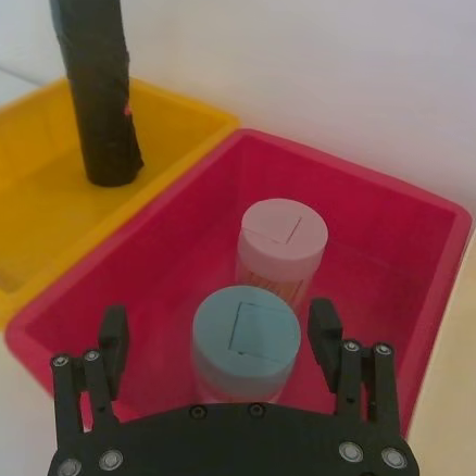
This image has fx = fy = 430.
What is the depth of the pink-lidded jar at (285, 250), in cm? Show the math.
Actual span ≈ 4.7 cm
Edges: (241, 230), (318, 265)
Span in pixels = √((318 − 241)² + (265 − 230)²) = 85 px
Depth = focal length × actual span / span in pixels = 430 × 4.7 / 85 = 23.8 cm
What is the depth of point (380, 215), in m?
0.307
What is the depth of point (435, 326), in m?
0.209
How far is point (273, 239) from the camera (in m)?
0.237
